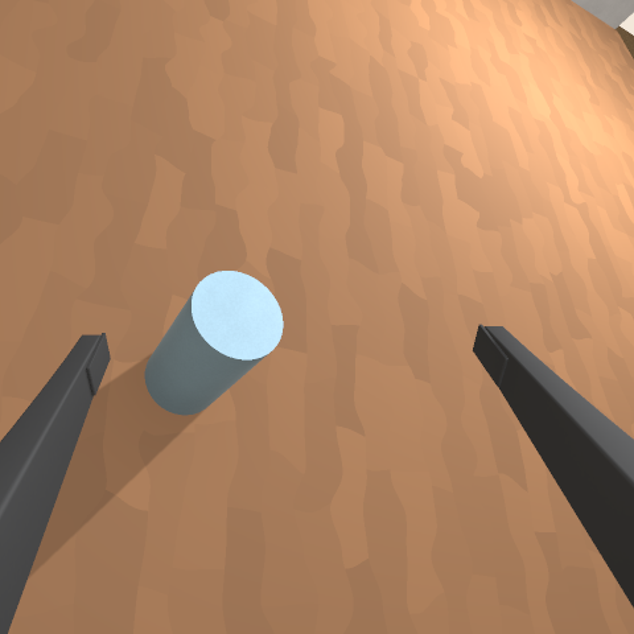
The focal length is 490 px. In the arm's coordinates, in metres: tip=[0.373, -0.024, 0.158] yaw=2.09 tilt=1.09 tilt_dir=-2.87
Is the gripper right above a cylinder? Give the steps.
Cylinder: pixel (213, 342)
Where the gripper would land, going straight down: (179, 437)
Offset right in the image ≈ -0.010 m, ignoring height (the point only appears right of the landing spot because of the viewpoint)
Offset up in the image ≈ 0.014 m
Image right, in the arm's axes = (cos(yaw), sin(yaw)) = (cos(2.09), sin(2.09)) = (-0.496, 0.868)
Image up, in the arm's axes = (-sin(yaw), cos(yaw)) = (-0.868, -0.496)
Move = offset right × image right + offset up × image up = -0.010 × (-0.496, 0.868) + 0.014 × (-0.868, -0.496) = (-0.007, -0.016) m
Target = tip + move = (0.373, -0.024) + (-0.007, -0.016) = (0.366, -0.040) m
Length of the move = √((-0.007)² + (-0.016)²) = 0.017 m
Lined up (within 0.02 m)? 0.017 < 0.02, so yes
